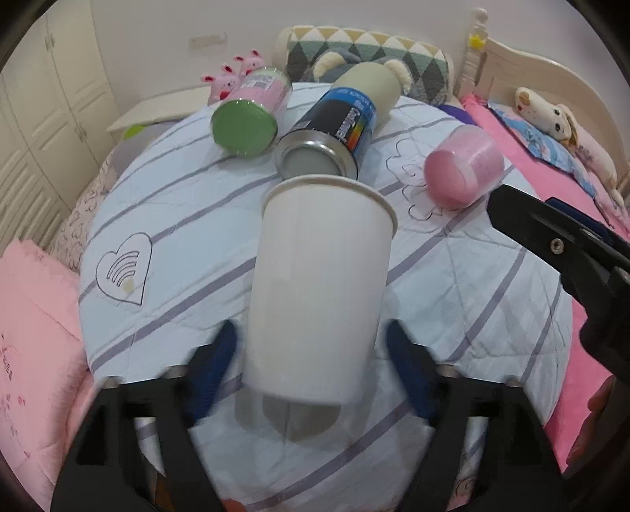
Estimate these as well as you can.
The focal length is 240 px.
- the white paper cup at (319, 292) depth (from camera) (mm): 88
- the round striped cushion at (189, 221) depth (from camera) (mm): 174
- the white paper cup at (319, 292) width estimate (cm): 5.7
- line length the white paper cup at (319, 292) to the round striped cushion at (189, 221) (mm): 138
